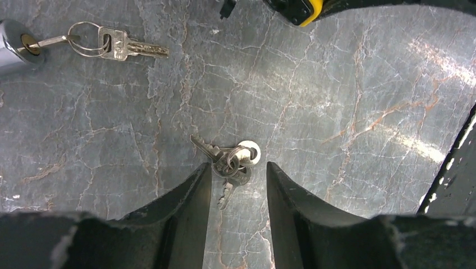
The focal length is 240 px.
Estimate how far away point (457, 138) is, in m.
0.211
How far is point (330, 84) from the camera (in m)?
0.180
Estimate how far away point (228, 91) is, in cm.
16.7
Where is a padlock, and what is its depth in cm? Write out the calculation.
Location: (22, 57)
Opposite edges: (22, 24), (22, 70)
Size in pixels = 70 - 24 = 46 px
Actual size ≈ 2.4 cm
Distance from the camera = focal length × actual size / size in pixels = 240 × 2.4 / 46 = 12.5 cm
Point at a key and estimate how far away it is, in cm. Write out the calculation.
Location: (124, 47)
Opposite edges: (99, 41), (168, 52)
Size in pixels = √((168 - 99)² + (52 - 41)²) = 70 px
Actual size ≈ 4.0 cm
Distance from the camera = focal length × actual size / size in pixels = 240 × 4.0 / 70 = 13.7 cm
